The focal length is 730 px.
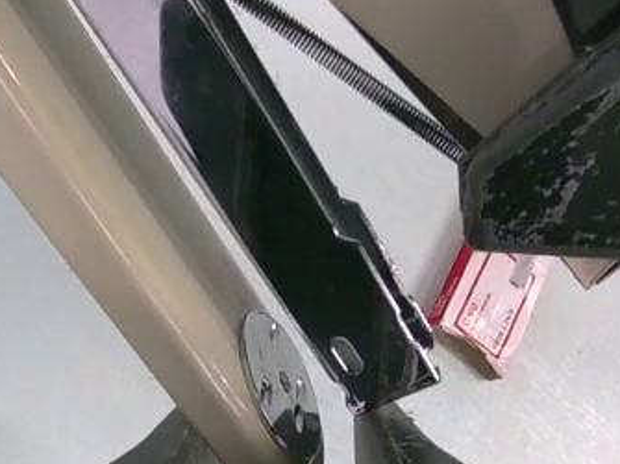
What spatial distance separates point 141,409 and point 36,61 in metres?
0.152

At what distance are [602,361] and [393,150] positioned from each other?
0.145 meters

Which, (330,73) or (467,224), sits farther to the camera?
(330,73)

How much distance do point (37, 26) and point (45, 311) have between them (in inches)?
5.35

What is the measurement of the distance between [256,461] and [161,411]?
5.05 inches

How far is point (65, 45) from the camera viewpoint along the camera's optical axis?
107mm

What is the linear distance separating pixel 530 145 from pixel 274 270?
0.046 m

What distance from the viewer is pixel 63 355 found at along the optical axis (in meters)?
0.220

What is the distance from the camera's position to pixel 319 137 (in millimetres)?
284

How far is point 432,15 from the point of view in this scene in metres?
0.095

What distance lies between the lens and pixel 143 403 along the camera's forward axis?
0.228m

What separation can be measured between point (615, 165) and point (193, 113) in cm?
5.8

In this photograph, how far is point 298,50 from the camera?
11.38 inches

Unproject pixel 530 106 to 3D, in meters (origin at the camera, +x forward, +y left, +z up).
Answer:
(0.094, -0.028, 0.016)

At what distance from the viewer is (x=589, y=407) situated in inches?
12.88

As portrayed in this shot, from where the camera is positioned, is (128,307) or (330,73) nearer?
(128,307)

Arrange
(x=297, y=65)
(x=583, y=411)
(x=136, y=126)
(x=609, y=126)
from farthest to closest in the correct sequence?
(x=583, y=411)
(x=297, y=65)
(x=136, y=126)
(x=609, y=126)

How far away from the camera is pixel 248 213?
115 millimetres

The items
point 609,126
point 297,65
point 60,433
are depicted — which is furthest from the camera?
point 297,65

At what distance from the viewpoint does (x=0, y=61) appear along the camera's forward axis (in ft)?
0.307

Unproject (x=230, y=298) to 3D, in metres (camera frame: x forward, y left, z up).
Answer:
(0.120, 0.013, -0.011)

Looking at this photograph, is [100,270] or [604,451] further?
[604,451]

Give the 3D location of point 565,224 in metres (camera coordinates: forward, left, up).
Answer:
(0.095, -0.033, 0.001)
